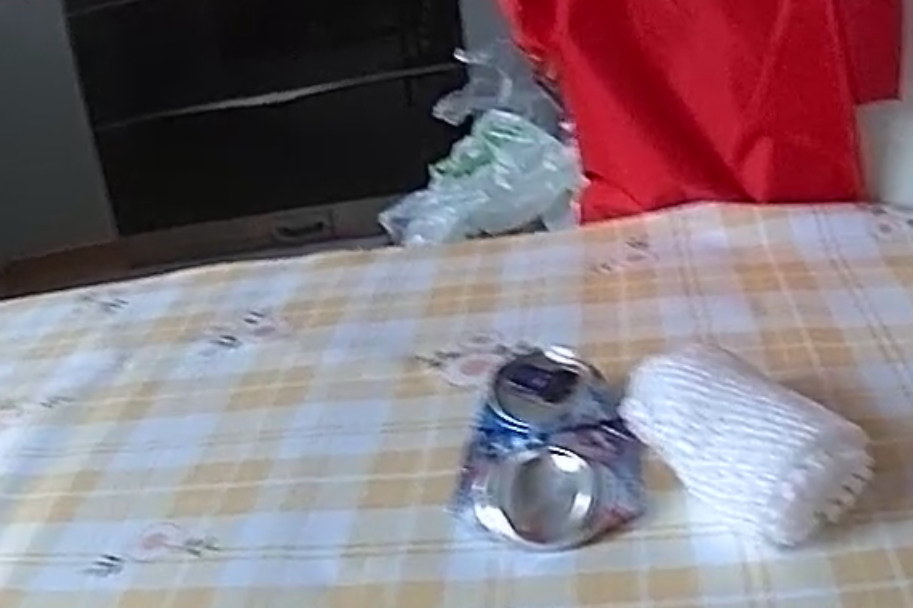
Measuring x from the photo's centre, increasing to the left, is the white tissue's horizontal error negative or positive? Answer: negative
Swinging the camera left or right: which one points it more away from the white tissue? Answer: left
